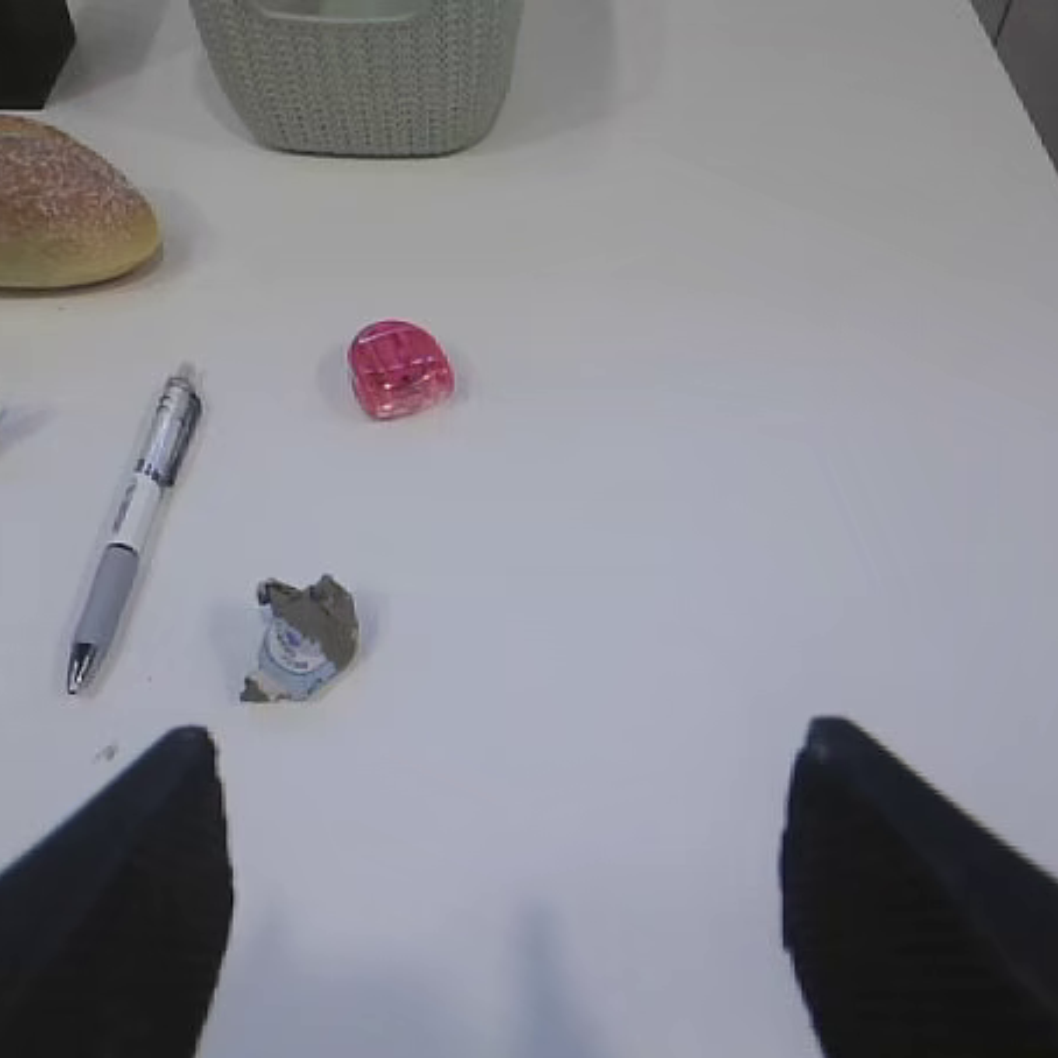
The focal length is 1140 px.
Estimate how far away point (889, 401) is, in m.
0.45
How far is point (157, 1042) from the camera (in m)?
0.10
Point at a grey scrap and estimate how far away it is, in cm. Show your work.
Pixel: (304, 635)
Opposite edges: (300, 588), (300, 700)
Apparent size = 700 − 588 = 112 px
True size ≈ 3.7 cm
Distance = focal length × true size / apparent size = 1140 × 3.7 / 112 = 37.7 cm
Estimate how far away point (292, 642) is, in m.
0.36
